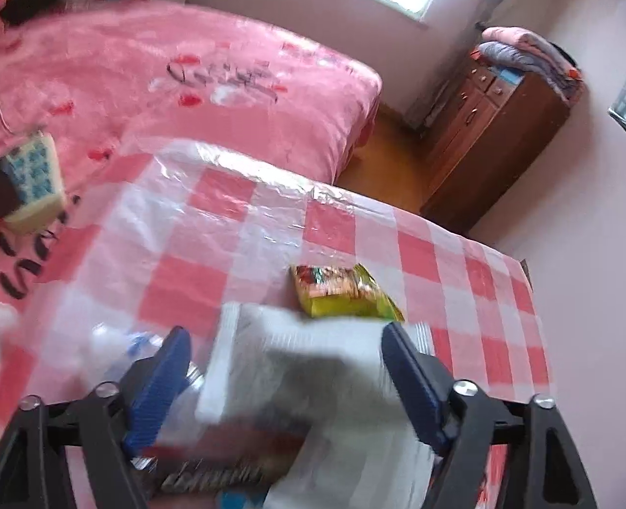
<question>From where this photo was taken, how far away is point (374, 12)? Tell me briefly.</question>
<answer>Around 166.5 cm.</answer>
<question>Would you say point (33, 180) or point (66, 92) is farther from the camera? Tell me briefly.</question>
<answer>Farther: point (66, 92)</answer>
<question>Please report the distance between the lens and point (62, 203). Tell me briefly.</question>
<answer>28.4 cm.</answer>
